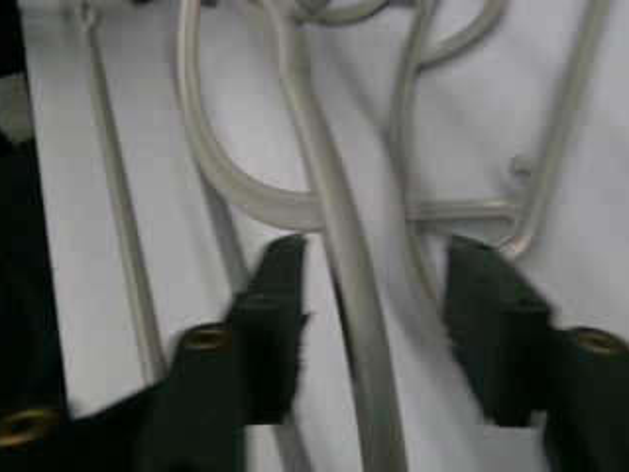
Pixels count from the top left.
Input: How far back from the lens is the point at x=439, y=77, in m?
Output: About 0.247 m
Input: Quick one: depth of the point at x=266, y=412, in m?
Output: About 0.077 m
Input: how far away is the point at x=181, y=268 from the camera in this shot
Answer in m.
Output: About 0.228 m
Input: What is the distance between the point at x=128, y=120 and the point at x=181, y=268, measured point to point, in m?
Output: About 0.118 m
